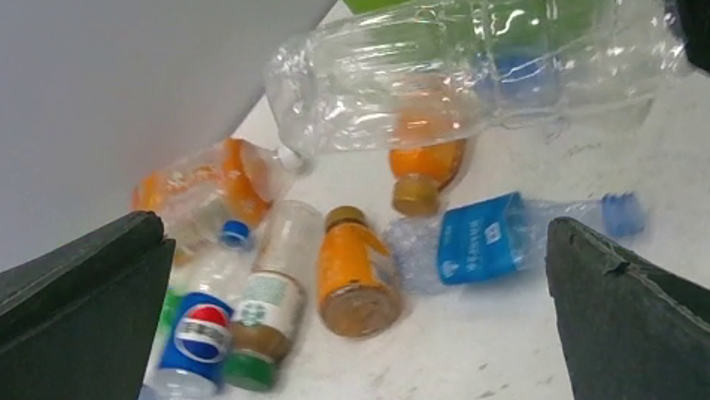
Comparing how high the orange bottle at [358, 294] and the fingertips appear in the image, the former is lower.
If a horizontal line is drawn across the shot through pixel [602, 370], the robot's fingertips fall above it.
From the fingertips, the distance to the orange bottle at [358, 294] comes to 365 mm.
